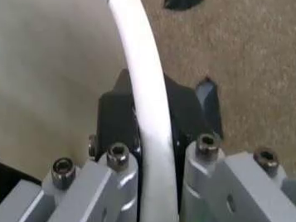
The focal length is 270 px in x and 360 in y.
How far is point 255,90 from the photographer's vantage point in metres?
0.36

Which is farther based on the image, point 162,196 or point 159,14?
point 159,14

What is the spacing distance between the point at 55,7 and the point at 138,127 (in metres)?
0.10

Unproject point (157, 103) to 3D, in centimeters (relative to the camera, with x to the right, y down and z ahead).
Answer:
(0.3, -0.2, 10.3)

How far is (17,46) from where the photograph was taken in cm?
19.5

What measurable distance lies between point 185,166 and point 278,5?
1.162 feet

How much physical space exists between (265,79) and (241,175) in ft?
1.01

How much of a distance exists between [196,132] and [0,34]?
0.16 meters

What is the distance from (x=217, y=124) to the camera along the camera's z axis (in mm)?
349

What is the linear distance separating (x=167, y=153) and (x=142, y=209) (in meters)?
0.02

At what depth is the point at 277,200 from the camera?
7.2 centimetres

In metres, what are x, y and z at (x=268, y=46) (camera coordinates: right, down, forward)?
(0.154, -0.063, 0.369)

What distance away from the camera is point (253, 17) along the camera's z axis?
0.39m

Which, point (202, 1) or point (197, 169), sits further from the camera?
point (202, 1)

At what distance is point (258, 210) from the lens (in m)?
0.07

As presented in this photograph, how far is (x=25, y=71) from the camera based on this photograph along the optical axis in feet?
0.68

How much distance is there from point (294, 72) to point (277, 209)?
0.33m

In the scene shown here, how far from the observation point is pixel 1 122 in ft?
0.73

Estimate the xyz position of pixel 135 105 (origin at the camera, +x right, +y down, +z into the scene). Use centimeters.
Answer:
(-0.5, -0.2, 10.5)

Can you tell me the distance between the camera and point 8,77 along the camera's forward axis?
20.8 centimetres

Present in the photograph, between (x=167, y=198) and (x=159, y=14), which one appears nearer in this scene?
(x=167, y=198)
